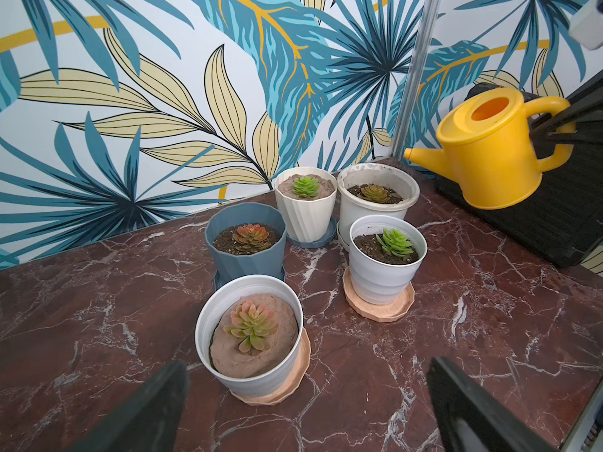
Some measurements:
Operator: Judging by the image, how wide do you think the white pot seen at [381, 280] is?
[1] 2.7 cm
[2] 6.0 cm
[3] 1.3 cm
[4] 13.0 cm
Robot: [4]
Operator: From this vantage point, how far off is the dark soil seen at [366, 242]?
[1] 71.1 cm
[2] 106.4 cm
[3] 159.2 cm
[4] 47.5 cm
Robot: [4]
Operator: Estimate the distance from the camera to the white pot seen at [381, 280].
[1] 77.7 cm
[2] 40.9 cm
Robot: [2]
